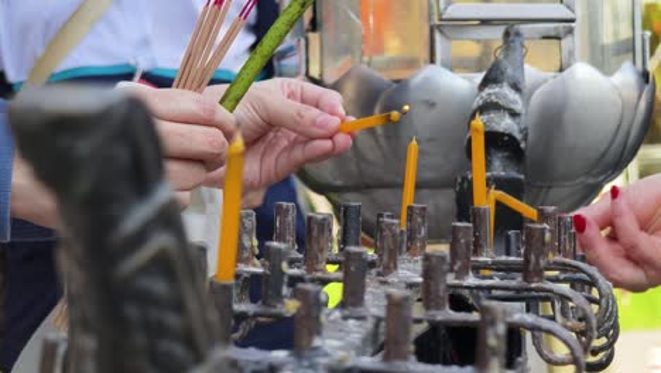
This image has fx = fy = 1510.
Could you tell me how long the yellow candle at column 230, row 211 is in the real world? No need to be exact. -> 4 inches
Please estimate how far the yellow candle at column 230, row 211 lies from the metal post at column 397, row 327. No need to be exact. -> 6 inches
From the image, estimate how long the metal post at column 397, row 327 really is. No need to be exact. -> 2 inches
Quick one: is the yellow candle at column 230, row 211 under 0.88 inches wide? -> yes
